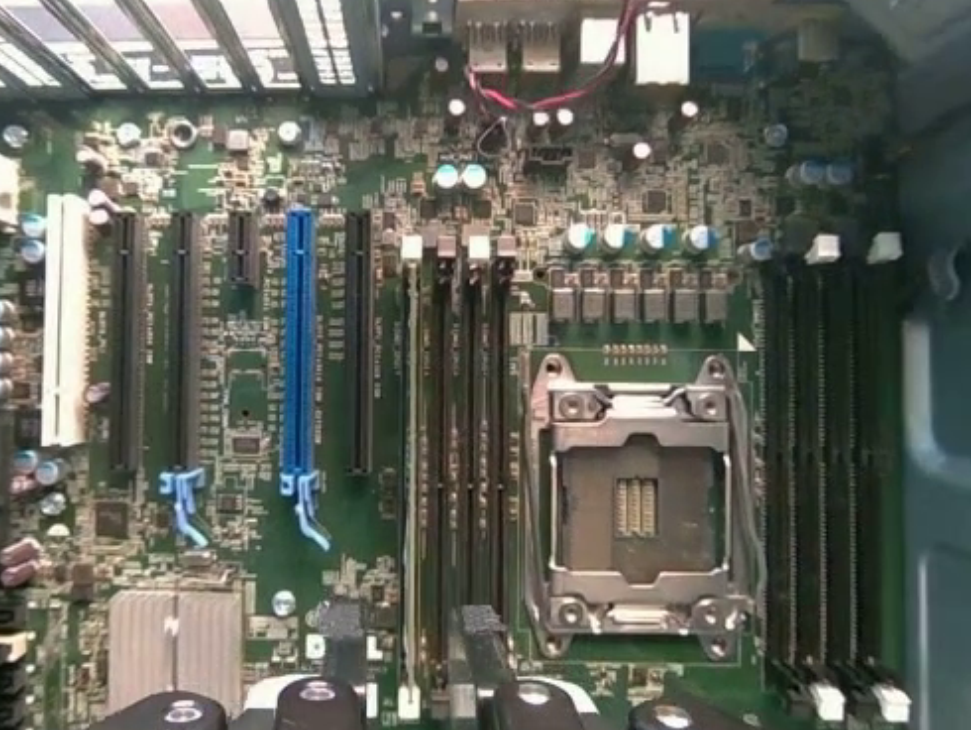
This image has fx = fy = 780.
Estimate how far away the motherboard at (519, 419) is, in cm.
27.4
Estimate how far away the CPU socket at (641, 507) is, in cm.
26.5
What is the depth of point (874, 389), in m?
0.269
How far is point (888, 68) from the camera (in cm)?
27.4
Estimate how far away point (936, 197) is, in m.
0.252
